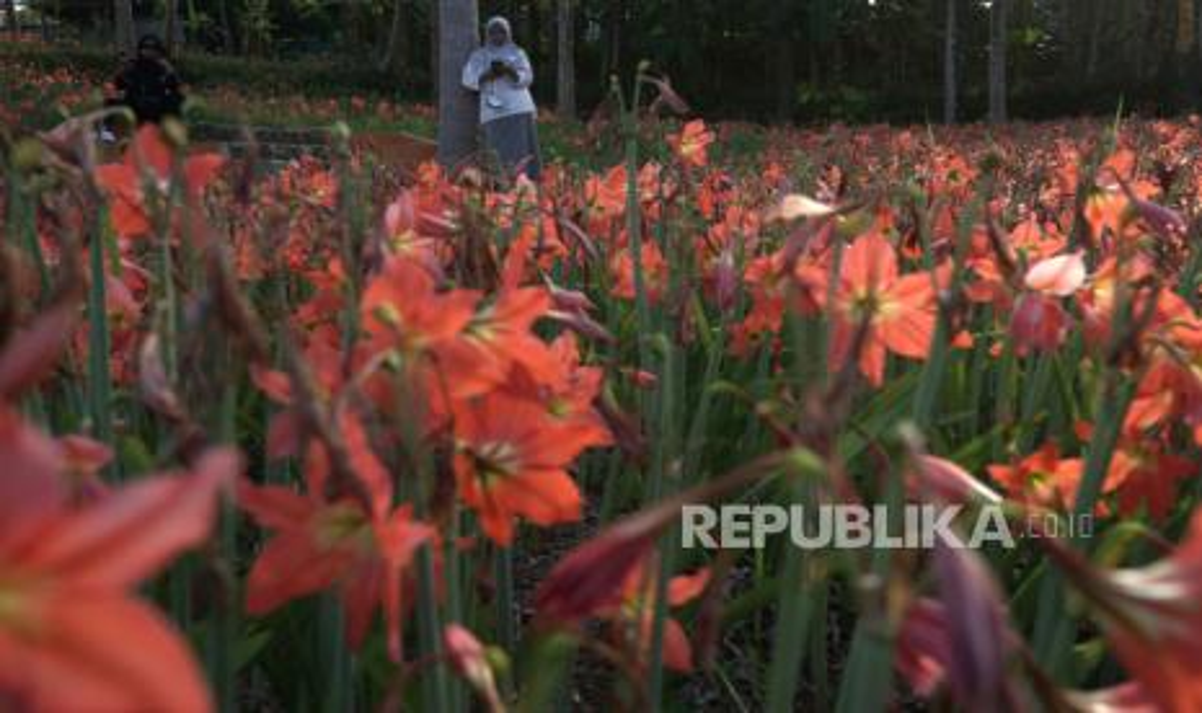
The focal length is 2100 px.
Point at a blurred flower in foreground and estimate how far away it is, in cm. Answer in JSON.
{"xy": [151, 174], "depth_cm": 224.4}
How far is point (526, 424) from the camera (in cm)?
213.2
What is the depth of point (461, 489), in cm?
214.3
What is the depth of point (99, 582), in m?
1.821
